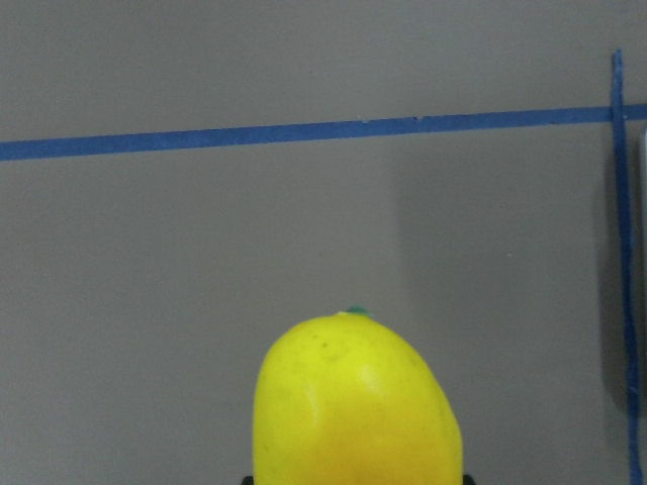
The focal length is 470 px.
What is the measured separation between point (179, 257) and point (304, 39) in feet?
0.476

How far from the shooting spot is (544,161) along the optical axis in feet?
0.974

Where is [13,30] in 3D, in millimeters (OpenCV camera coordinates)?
(-166, -115, 250)

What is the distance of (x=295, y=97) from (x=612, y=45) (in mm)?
209

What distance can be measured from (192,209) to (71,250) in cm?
6.9

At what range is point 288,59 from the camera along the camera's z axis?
27.2 centimetres

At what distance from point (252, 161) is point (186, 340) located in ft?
0.361

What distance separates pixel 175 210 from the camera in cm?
26.6

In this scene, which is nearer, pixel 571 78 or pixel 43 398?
pixel 43 398

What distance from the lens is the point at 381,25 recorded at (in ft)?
0.916

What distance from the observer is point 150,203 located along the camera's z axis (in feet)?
0.867

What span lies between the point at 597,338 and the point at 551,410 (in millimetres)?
56

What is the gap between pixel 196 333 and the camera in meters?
0.271

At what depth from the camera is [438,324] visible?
29.1 cm

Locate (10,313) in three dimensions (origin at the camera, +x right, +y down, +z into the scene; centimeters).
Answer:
(-17.2, 3.8, 25.6)

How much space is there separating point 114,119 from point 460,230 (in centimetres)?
21.2

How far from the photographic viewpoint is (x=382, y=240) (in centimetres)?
28.4

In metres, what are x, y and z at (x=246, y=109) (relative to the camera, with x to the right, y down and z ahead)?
(-0.044, -0.078, 0.270)

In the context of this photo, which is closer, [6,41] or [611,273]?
[6,41]

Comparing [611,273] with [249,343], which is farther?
[611,273]

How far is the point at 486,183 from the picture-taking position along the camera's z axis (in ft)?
0.958
